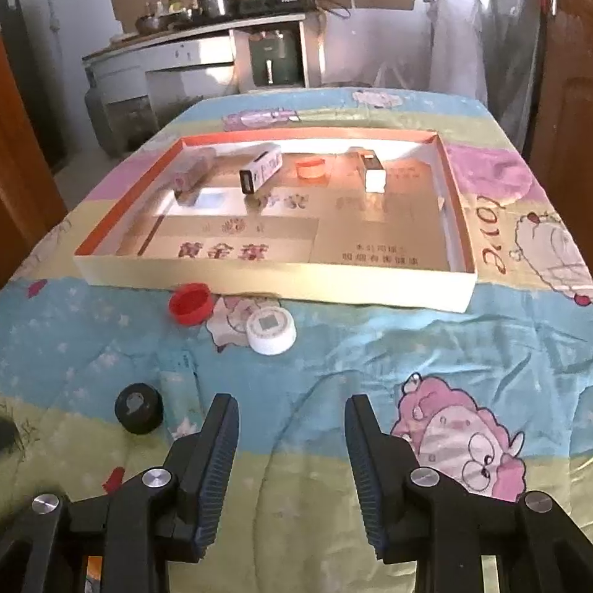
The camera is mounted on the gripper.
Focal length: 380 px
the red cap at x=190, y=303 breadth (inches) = 1.2
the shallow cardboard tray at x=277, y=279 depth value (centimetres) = 24.3
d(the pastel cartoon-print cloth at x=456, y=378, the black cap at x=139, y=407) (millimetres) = 180
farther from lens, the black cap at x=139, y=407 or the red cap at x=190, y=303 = red cap
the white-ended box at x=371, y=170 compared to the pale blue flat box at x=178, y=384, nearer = pale blue flat box
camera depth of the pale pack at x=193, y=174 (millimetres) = 370
